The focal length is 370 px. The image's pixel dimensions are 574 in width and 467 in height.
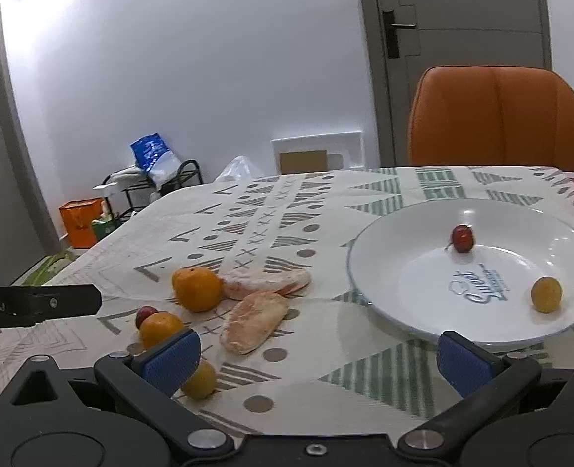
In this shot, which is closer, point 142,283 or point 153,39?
point 142,283

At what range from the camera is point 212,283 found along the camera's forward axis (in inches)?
12.59

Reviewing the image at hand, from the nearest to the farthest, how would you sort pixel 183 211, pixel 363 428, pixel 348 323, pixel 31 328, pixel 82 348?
1. pixel 363 428
2. pixel 348 323
3. pixel 82 348
4. pixel 31 328
5. pixel 183 211

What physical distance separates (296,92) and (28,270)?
2321mm

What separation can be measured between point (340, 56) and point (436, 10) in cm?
51.1

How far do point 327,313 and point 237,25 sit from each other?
5.799ft

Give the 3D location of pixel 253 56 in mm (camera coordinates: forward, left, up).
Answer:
(1693, 179, 880)

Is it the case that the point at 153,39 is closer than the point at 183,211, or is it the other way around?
the point at 183,211

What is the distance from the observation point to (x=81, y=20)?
180.0 cm

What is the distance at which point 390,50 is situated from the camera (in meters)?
1.506

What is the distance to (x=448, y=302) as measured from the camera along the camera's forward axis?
10.34 inches

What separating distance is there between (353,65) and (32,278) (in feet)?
8.146

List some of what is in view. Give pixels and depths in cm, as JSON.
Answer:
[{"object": "white plate", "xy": [405, 284], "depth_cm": 29.3}]

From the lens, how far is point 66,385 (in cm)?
6.8

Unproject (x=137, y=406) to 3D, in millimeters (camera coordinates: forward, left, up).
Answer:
(65, 31, -34)

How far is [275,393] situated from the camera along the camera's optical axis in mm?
224

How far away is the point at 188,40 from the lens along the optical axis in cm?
173.3

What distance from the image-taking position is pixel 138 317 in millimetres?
300
